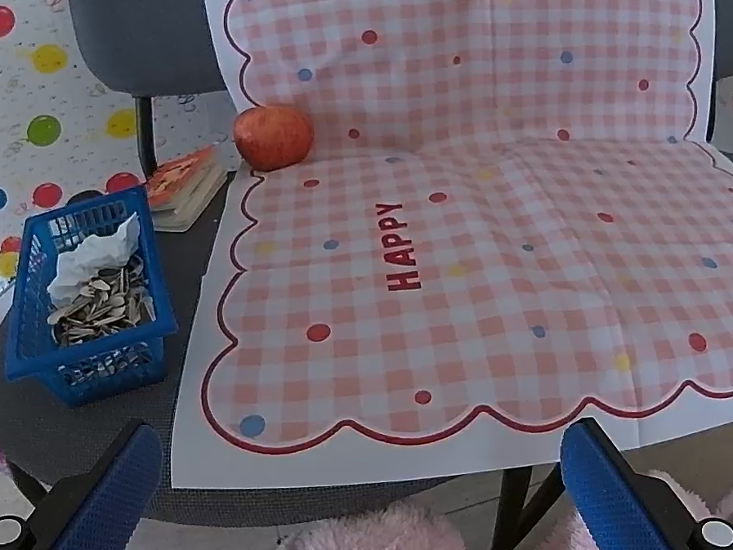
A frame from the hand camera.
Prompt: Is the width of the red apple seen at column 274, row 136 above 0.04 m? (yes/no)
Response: yes

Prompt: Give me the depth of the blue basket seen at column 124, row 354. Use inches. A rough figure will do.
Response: roughly 11 in

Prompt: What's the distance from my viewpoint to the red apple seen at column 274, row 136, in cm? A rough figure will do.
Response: roughly 47 cm

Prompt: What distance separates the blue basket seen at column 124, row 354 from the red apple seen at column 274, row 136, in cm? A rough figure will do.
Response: roughly 28 cm

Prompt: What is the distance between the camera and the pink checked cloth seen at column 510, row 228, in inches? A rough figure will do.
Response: roughly 15 in

